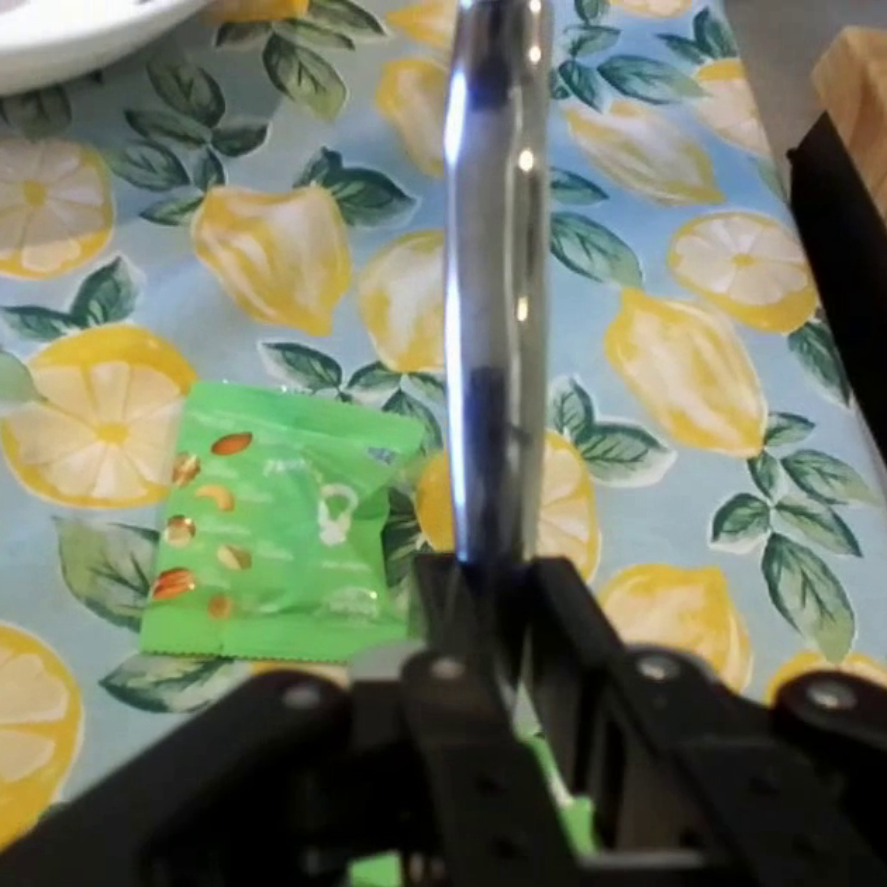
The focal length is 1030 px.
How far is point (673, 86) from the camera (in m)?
0.544
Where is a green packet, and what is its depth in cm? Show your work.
Position in the image: (292, 459)
Edges: (164, 516), (381, 533)
Span in the image = √((381 - 164)² + (533 - 516)²) = 218 px
Actual span ≈ 7.5 cm
Distance = focal length × actual span / span in the image = 1030 × 7.5 / 218 = 35.4 cm
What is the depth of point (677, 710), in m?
0.119
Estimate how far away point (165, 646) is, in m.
0.335
